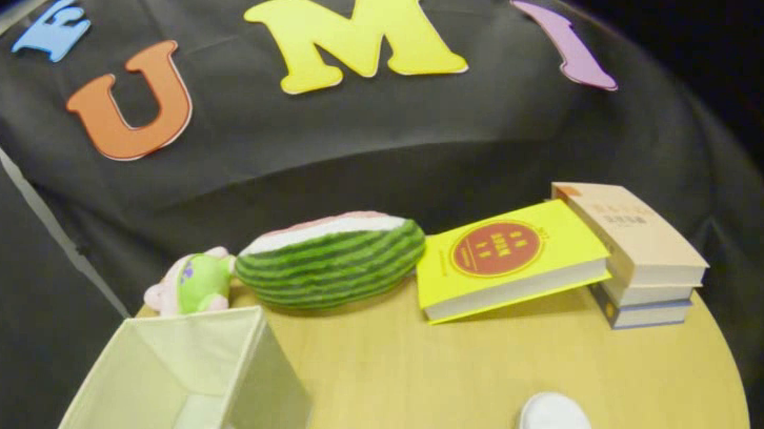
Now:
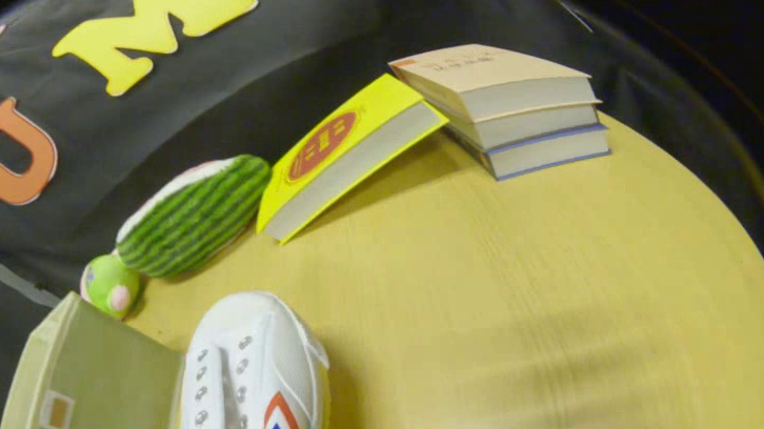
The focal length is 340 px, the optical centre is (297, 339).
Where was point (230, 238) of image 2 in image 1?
[373, 296]
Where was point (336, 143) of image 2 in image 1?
[520, 258]
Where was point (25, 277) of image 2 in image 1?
[71, 235]
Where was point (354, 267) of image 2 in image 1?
[507, 369]
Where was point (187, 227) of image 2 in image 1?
[351, 273]
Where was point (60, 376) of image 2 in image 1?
[239, 409]
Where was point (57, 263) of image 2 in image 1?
[116, 236]
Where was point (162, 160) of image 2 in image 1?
[294, 179]
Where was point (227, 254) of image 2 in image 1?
[361, 310]
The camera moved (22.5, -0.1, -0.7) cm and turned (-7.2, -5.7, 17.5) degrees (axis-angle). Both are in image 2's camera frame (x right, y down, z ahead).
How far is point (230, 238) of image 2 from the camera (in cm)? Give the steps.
Match in image 1: (373, 296)
Lens distortion: too large to triangulate
Depth: about 48.4 cm
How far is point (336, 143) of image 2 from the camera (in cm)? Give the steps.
Match in image 1: (520, 258)
Lens distortion: too large to triangulate
Depth: about 31.2 cm
